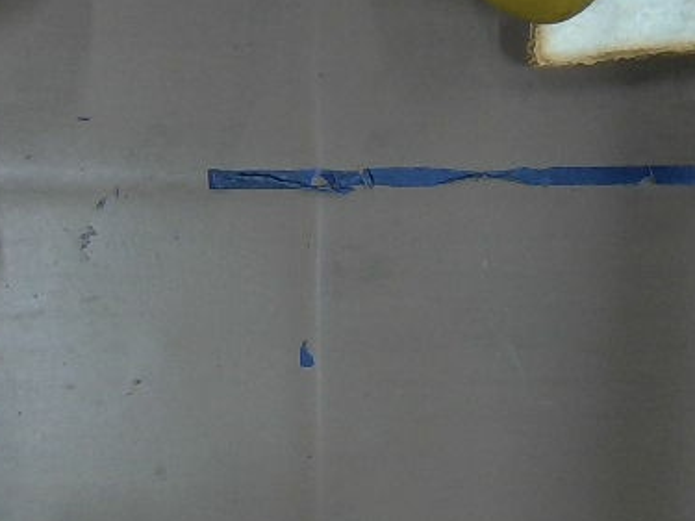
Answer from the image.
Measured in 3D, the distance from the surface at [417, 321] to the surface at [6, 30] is 26.1 cm.
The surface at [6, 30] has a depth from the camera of 43.0 cm.
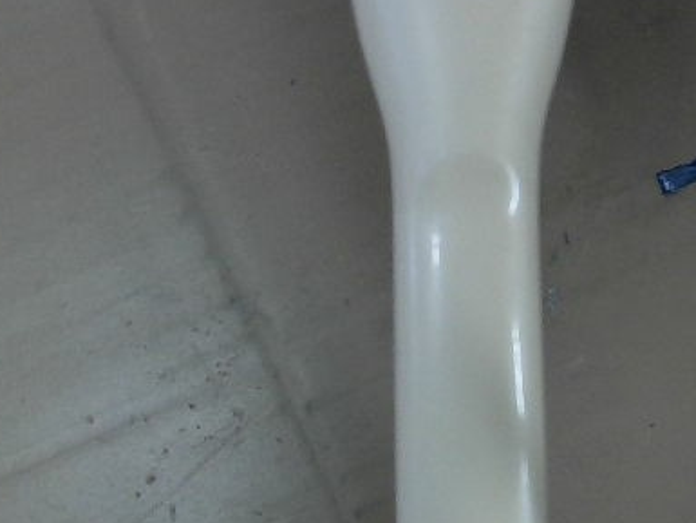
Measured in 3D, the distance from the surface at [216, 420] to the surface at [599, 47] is 24.5 cm.
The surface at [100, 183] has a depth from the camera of 38.5 cm.
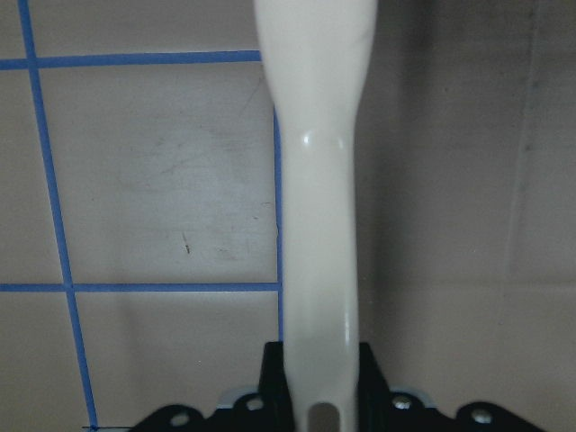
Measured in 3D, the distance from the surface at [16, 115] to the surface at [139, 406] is 35.5 cm.
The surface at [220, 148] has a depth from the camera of 42.1 cm.
